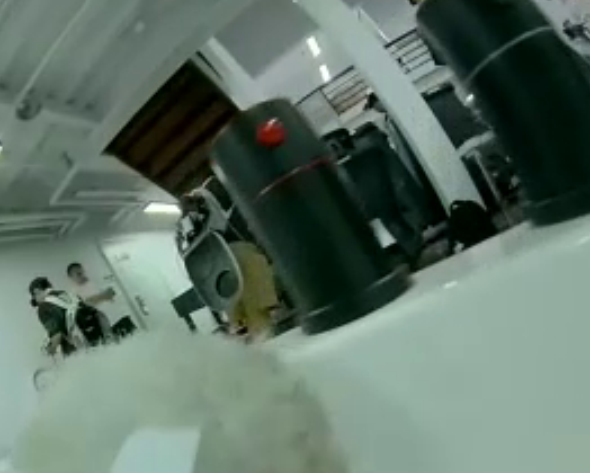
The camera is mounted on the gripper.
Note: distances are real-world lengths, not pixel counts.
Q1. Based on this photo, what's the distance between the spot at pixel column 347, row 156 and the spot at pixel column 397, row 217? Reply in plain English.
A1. Straight line: 0.42 metres.

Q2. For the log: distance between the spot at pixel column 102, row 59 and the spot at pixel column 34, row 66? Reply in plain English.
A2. I get 0.57 metres.

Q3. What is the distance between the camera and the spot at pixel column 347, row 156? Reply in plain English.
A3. Depth: 1.94 metres.

